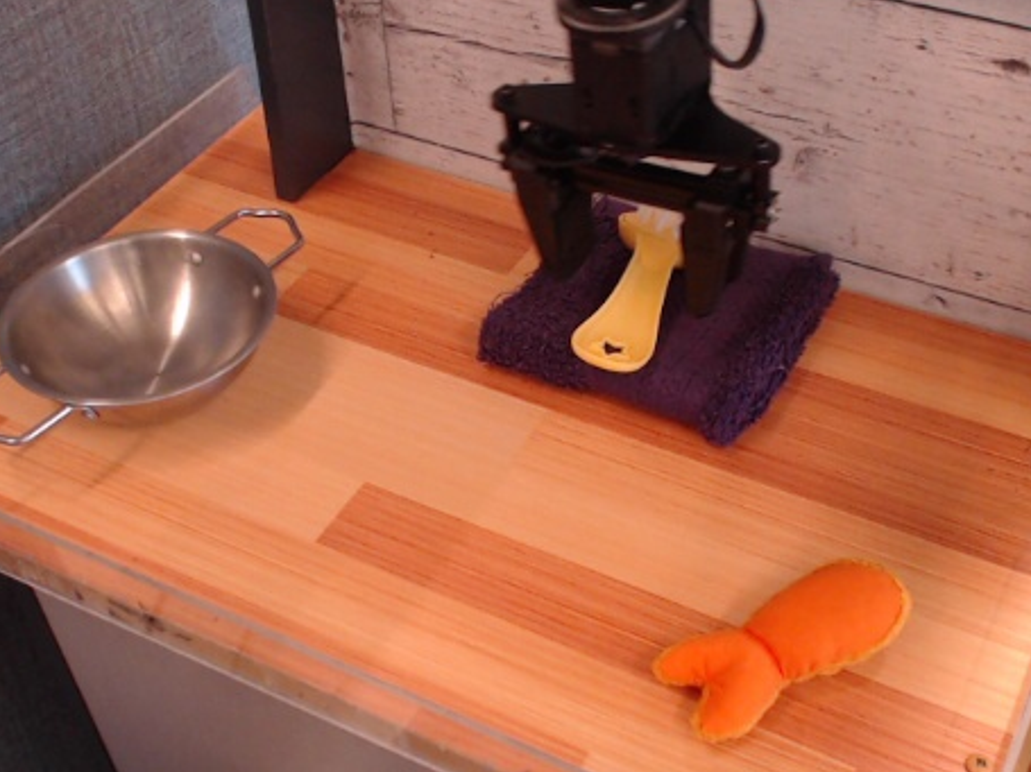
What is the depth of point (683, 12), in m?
0.415
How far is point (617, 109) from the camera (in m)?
0.434
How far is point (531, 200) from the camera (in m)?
0.476
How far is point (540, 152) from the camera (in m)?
0.468
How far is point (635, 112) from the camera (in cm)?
43.1
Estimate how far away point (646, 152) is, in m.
0.440
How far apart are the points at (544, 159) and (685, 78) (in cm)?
5.6
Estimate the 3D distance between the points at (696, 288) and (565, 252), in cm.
5.5
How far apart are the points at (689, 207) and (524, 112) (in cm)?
6.6
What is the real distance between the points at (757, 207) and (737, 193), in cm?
0.8
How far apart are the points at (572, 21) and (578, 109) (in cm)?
3.7
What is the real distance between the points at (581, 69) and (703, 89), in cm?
5.0
